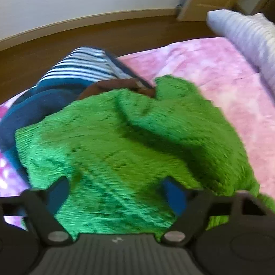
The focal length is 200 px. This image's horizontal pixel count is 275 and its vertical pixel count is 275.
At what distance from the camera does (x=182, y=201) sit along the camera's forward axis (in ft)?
0.342

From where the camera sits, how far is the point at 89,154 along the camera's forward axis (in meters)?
0.150

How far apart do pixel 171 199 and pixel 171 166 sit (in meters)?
0.051

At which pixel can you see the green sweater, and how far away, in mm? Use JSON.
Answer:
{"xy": [122, 148], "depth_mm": 162}

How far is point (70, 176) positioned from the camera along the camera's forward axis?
0.482ft

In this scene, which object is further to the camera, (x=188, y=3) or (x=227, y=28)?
(x=188, y=3)

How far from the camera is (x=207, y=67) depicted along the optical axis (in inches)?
18.19

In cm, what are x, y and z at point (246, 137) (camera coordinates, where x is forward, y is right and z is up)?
(44.0, 27.7, -0.1)

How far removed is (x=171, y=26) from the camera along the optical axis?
136.9 centimetres

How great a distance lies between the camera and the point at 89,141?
158mm

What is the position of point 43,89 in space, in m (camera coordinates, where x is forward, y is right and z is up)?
(0.240, -0.128, 0.066)

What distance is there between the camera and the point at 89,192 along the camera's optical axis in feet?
0.470

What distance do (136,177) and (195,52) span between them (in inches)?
17.04

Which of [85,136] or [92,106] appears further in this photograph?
[92,106]

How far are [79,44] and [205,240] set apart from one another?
1.199 meters

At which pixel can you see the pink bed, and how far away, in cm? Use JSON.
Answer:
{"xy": [242, 90], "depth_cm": 50.1}

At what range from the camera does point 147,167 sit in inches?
6.19

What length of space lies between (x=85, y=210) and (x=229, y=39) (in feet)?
2.435

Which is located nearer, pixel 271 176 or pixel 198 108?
pixel 198 108
